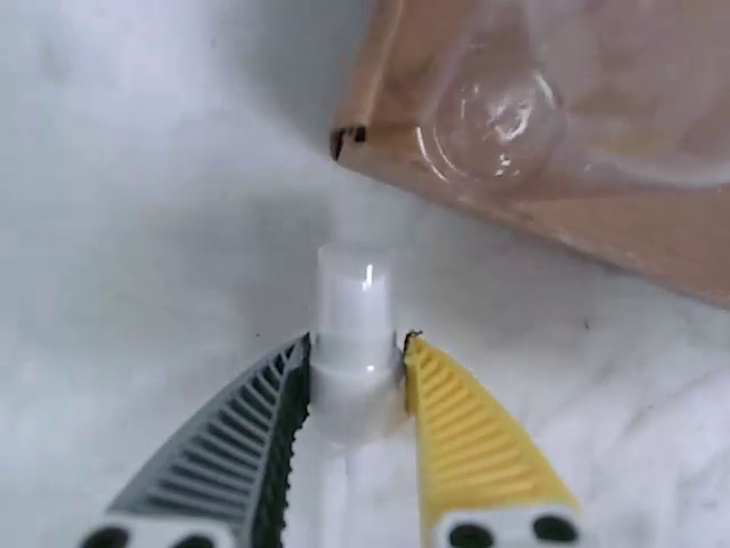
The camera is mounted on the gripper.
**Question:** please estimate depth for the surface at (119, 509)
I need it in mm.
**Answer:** 78 millimeters

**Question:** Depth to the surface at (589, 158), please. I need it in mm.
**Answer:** 148 millimeters

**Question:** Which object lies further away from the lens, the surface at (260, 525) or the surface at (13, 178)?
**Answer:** The surface at (13, 178)

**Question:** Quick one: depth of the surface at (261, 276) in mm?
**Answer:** 142 millimeters

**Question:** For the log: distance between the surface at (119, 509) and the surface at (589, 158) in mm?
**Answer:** 141 millimeters

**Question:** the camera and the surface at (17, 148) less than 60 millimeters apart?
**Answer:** No

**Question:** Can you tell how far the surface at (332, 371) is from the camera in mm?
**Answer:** 119 millimeters

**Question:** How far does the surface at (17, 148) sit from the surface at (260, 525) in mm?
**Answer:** 117 millimeters

